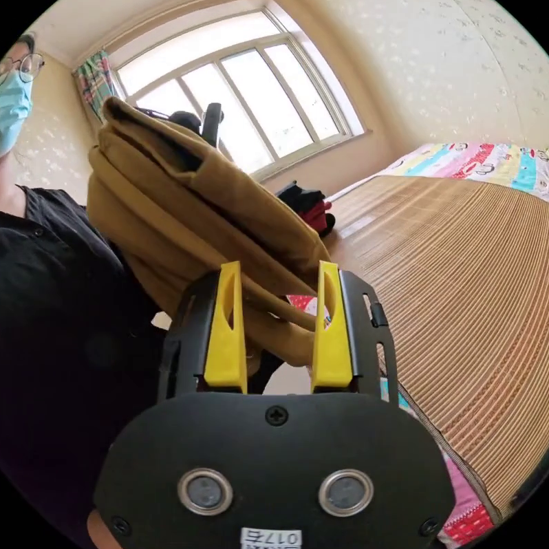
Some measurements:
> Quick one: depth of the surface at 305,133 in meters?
2.18
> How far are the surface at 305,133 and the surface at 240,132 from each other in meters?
0.88
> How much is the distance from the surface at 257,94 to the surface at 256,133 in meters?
0.59
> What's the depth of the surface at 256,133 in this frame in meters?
2.09
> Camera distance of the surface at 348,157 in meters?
2.07
